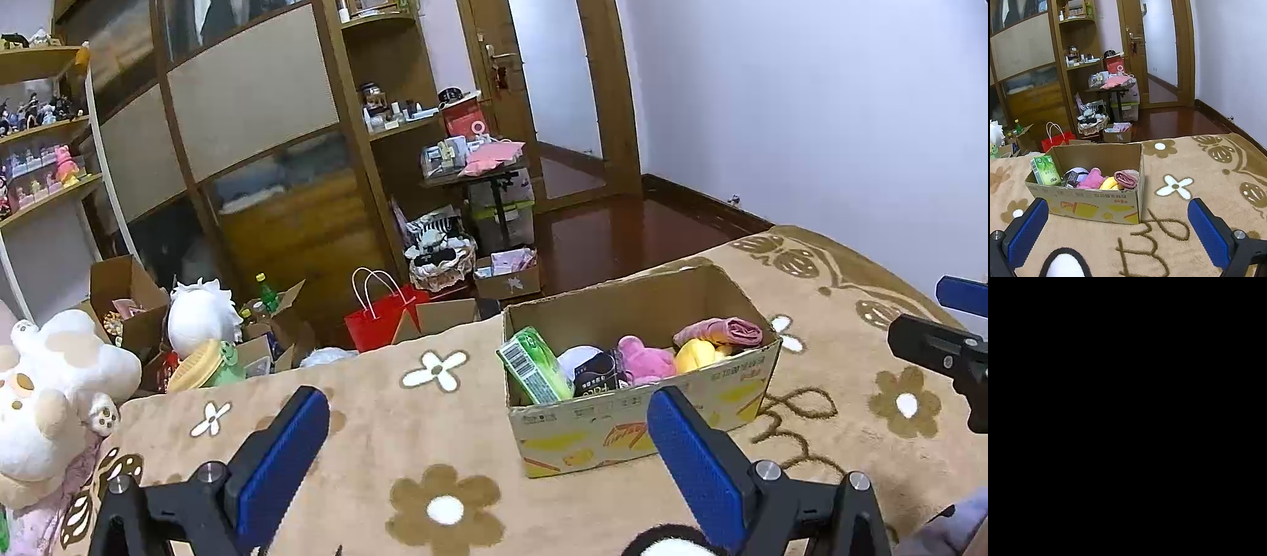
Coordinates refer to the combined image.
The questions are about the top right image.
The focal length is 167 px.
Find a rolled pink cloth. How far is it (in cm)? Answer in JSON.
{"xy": [1126, 178], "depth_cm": 29.7}
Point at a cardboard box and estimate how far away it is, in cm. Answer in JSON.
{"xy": [1092, 209], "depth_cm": 31.5}
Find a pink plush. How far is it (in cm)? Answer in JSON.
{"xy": [1092, 178], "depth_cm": 36.4}
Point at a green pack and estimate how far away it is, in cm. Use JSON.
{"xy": [1046, 173], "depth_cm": 33.7}
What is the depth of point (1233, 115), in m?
1.346
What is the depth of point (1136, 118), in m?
1.777
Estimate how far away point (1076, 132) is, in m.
1.515
